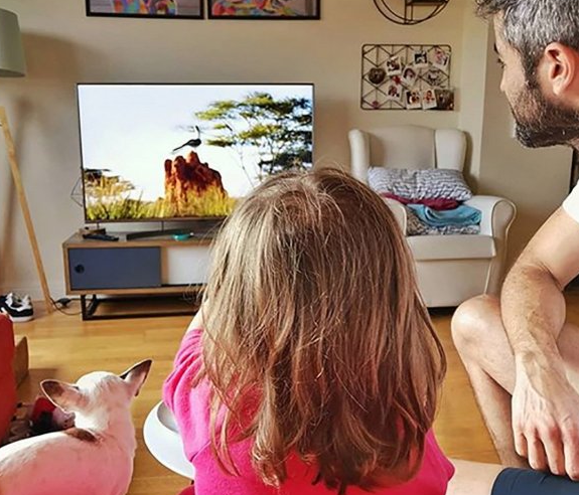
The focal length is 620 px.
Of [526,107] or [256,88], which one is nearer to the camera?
[526,107]

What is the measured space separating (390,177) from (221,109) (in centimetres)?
98

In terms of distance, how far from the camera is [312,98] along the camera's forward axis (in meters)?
3.28

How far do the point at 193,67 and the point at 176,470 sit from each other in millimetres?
2781

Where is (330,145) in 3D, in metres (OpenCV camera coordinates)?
(0.25, -0.61, 3.70)

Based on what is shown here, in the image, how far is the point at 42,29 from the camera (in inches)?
130

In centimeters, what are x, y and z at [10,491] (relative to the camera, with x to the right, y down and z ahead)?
(-42, 37, 93)

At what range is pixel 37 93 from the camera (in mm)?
3354

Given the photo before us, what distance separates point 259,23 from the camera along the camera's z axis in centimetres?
348

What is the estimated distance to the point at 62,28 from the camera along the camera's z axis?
3.33 metres

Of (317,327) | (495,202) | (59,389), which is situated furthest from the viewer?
(495,202)

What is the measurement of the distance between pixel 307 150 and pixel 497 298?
212 centimetres

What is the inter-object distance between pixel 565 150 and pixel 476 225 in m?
0.87

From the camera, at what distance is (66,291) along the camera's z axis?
3.09 m

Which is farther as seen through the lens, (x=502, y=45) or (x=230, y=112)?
(x=230, y=112)

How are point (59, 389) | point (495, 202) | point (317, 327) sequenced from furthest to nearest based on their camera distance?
point (495, 202), point (59, 389), point (317, 327)

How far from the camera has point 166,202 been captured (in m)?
3.26

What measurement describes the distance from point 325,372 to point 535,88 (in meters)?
0.68

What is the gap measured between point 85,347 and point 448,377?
5.10 feet

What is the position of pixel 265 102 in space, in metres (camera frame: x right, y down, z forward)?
(-0.13, -0.77, 3.26)

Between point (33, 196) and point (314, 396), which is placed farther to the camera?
point (33, 196)

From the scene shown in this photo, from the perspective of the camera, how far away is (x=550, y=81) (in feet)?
3.48

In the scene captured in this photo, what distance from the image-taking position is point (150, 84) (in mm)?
3169
